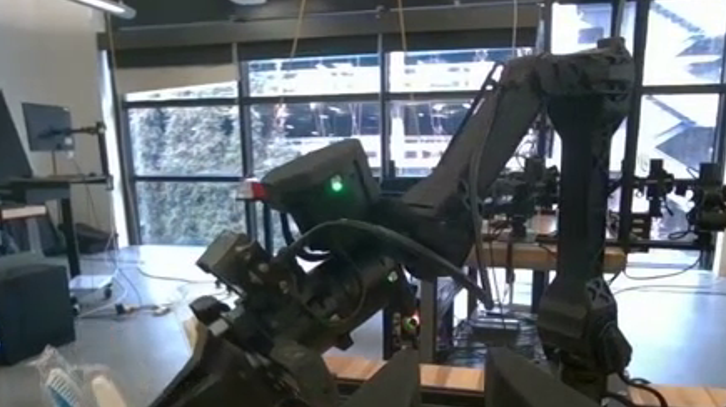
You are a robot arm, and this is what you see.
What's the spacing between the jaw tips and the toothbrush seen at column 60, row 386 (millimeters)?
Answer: around 324 mm
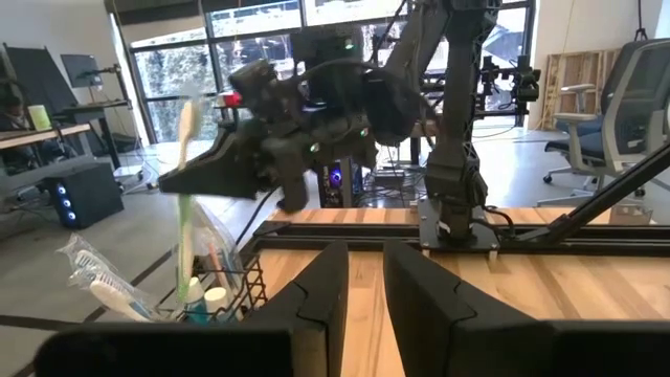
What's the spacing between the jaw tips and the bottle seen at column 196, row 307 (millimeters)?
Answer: around 316 mm
